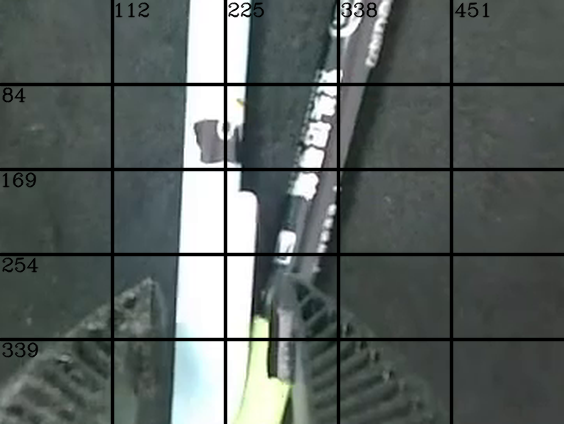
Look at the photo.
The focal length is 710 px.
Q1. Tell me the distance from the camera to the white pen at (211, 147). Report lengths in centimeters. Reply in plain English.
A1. Somewhere near 13.3 cm.

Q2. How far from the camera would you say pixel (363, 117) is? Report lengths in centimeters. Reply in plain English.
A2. Its depth is about 14.4 cm.

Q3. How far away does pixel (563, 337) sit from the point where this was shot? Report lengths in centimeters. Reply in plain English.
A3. Roughly 14.7 cm from the viewpoint.

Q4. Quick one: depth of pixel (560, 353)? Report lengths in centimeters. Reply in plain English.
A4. Maybe 14.7 cm.

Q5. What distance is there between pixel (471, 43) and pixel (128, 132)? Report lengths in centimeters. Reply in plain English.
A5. About 7.1 cm, straight-line.

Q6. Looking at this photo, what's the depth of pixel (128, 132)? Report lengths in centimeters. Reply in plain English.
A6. About 14.1 cm from the camera.

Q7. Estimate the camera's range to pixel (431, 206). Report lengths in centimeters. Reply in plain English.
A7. The camera is 14.5 cm from pixel (431, 206).

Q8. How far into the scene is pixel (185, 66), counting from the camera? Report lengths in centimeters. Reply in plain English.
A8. Roughly 14.1 cm.

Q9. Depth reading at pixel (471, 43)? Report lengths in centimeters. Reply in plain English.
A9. Close to 14.4 cm.

